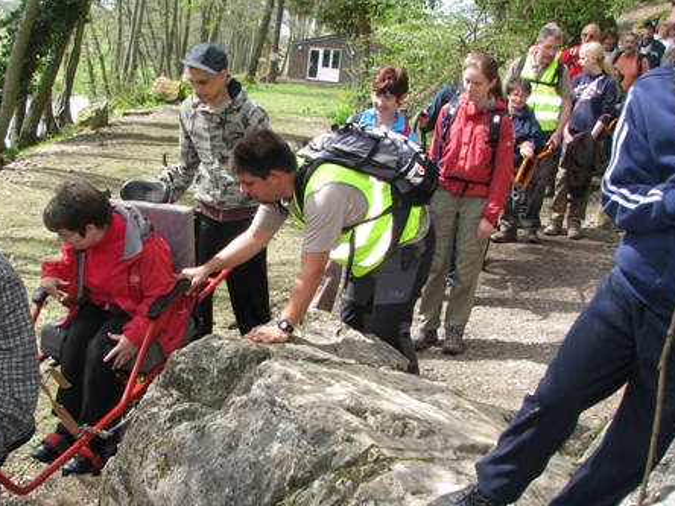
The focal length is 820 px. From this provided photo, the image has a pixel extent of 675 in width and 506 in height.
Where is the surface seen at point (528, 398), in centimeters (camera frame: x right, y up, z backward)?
(60, -46, -260)

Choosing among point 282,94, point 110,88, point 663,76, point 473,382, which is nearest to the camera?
point 663,76

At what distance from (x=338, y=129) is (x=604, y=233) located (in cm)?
586

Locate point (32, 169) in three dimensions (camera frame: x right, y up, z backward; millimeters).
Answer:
(-5267, 1446, -13990)

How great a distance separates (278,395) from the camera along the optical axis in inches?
132

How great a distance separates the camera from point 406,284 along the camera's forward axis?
14.5 ft

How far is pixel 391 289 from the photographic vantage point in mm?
4410

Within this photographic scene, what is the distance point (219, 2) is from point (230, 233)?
44727 mm

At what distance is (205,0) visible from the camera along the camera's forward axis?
43.6m

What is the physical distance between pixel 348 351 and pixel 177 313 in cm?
96

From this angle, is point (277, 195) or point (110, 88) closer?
point (277, 195)

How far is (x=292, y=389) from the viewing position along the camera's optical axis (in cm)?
341

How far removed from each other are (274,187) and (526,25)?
11026 millimetres

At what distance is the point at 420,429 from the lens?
336 centimetres

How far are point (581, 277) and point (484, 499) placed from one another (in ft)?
17.9

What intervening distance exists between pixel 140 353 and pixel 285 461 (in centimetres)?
132

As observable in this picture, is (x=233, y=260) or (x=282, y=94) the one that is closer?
(x=233, y=260)

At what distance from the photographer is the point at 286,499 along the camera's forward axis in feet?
9.71

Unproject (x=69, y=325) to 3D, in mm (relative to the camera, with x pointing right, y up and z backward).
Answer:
(-1439, -391, -4319)

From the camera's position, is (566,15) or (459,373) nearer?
(459,373)

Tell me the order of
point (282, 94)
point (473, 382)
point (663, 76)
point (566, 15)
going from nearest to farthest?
point (663, 76), point (473, 382), point (566, 15), point (282, 94)

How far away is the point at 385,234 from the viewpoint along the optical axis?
4.19 meters

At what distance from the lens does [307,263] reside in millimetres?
3862
